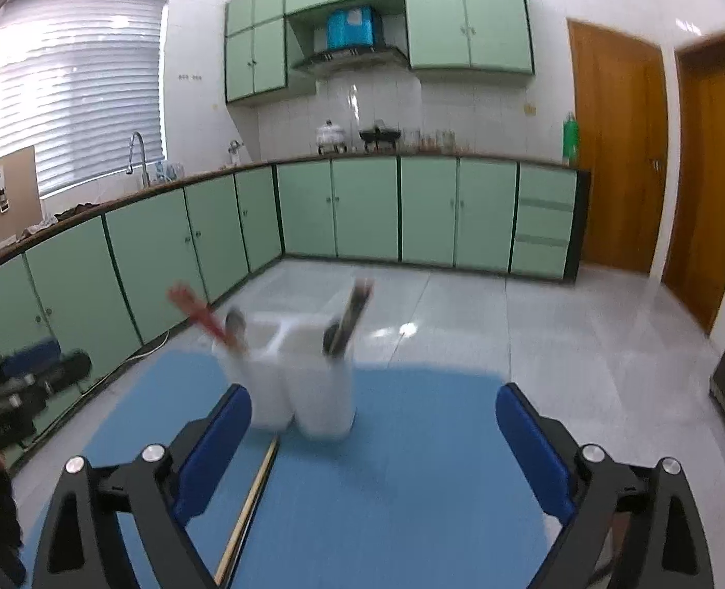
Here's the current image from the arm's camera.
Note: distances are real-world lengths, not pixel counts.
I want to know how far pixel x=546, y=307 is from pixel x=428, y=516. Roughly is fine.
Just about 160cm.

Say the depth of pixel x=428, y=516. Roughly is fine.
I'd estimate 24cm.

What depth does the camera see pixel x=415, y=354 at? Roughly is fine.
Around 129cm.

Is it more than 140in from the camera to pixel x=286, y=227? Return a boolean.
false

